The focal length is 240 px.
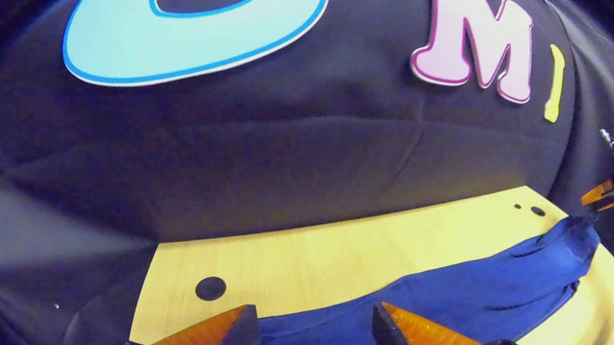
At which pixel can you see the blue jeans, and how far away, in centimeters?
[434, 303], 25.4 centimeters

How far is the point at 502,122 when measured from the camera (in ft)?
1.105

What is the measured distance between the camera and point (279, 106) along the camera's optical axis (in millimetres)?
261

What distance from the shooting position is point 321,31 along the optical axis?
21.2 centimetres

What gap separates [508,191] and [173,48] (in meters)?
0.802

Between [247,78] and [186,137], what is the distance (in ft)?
0.351

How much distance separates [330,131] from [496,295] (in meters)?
0.382

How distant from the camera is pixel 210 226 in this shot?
0.382m

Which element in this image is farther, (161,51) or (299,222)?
(299,222)

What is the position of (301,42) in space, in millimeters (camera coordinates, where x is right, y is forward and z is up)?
(-7, 216, 156)

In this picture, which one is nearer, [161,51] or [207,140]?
[161,51]

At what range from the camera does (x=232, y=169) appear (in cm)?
30.9

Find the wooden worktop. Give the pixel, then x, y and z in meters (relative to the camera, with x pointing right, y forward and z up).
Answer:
(360, 246), at (0.093, 0.390, -0.146)

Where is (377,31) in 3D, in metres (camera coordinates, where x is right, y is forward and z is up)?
(0.077, 0.222, 0.187)

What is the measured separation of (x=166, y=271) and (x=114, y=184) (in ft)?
0.661

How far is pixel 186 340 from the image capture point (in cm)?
7.6

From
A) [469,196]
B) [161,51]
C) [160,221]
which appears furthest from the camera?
[469,196]

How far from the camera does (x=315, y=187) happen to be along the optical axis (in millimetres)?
362

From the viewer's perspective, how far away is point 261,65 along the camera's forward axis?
22.4 cm
